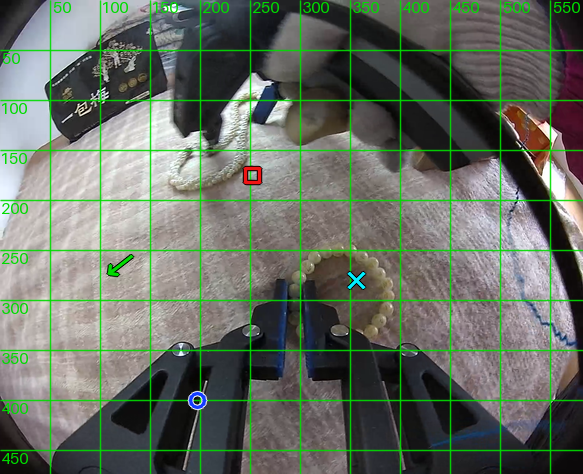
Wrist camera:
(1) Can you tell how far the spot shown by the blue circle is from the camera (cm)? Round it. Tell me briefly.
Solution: Depth: 6 centimeters.
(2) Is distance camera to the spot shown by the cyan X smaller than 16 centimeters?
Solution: Yes.
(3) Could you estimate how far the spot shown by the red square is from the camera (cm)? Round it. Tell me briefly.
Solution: I'd estimate 16 centimeters.
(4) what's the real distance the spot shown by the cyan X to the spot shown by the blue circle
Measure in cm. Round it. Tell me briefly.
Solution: Roughly 10 centimeters in a straight line.
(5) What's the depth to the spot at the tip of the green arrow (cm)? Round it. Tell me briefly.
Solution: Estimated at 12 centimeters.
